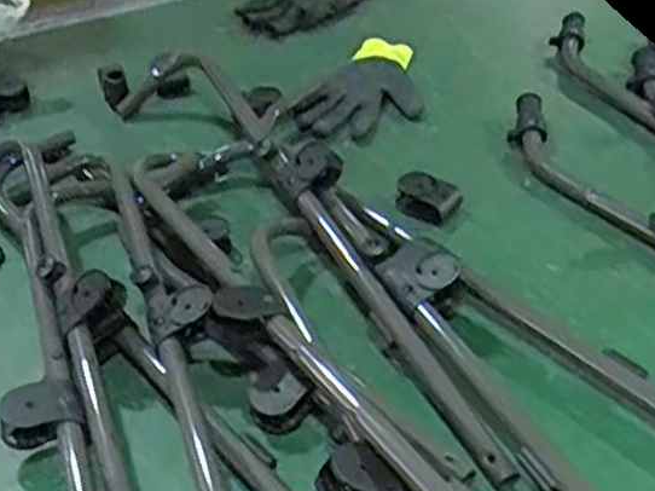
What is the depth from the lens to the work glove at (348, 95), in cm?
104.7
